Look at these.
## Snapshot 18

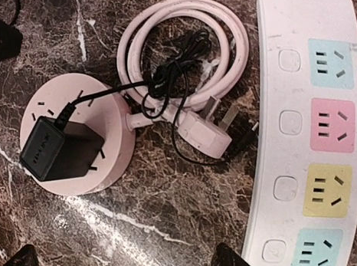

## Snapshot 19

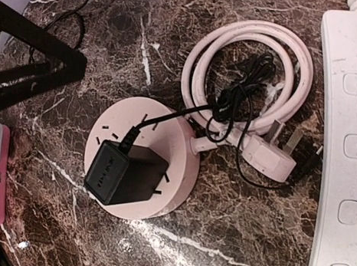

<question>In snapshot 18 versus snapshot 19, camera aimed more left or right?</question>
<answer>right</answer>
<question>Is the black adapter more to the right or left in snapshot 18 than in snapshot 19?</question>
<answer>left</answer>
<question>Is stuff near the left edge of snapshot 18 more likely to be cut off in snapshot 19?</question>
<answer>no</answer>
